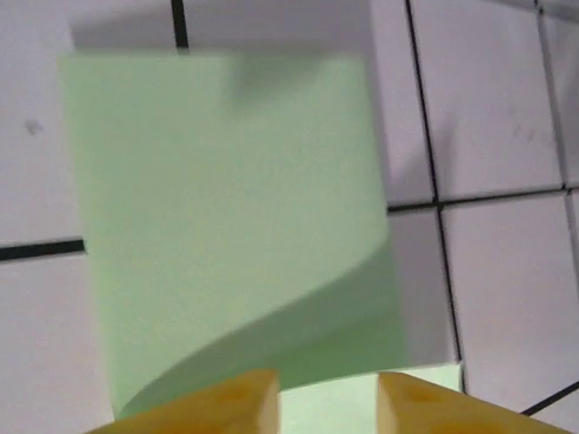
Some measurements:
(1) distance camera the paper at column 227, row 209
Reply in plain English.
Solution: Looks like 14.5 cm.
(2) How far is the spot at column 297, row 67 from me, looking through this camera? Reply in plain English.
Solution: Depth: 16.4 cm.
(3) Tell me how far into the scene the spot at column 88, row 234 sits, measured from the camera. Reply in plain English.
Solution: Maybe 12.6 cm.
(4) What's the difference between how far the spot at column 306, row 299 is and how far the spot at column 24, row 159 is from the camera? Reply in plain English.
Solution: About 3.5 cm further away.
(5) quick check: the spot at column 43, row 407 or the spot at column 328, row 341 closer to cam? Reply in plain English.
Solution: the spot at column 43, row 407
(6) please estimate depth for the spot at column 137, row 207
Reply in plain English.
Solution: Roughly 13.3 cm.
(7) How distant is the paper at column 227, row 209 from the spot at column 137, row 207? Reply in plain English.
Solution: Best guess: 2.6 cm.
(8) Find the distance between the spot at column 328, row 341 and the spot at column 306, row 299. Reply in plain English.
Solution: Best guess: 1.7 cm.
